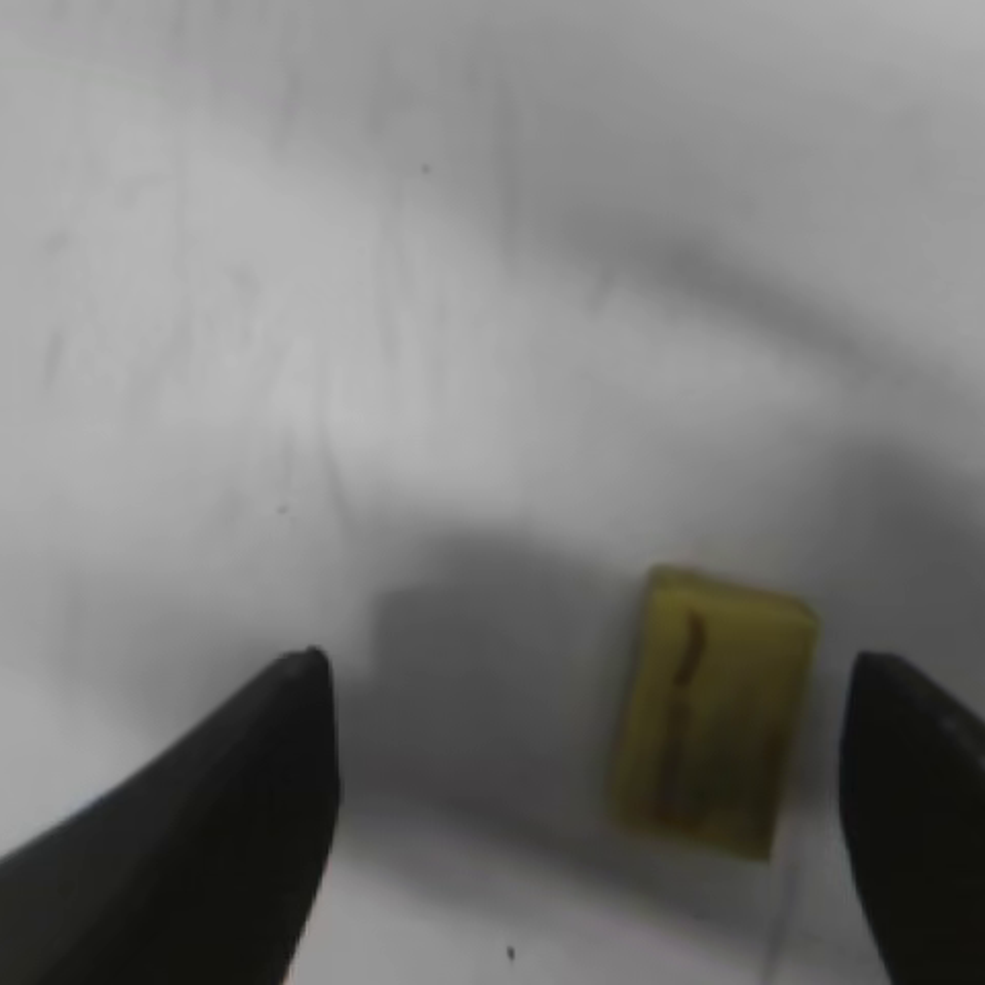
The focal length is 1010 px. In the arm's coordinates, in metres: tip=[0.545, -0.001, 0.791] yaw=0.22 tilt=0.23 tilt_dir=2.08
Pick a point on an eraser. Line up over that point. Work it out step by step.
Eraser: at (711, 711)
Going straight down, the gripper lands at: (589, 662)
Error right in the picture ≈ 0.016 m
Error up in the picture ≈ -0.002 m
Picture right, in the arm's axes = (cos(yaw), sin(yaw)) = (cos(0.22), sin(0.22)) = (0.976, 0.218)
Picture up, in the arm's axes = (-sin(yaw), cos(yaw)) = (-0.218, 0.976)
Move = error right · picture right + error up · picture up = 0.016 · (0.976, 0.218) + (-0.002) · (-0.218, 0.976) = (0.016, 0.002) m
New position = tip + move = (0.545, -0.001) + (0.016, 0.002) = (0.561, 0.001) m
Length of the move = √(0.016² + 0.002²) = 0.016 m
Lined up before the move (within 0.02 m)? 0.016 < 0.02, so yes
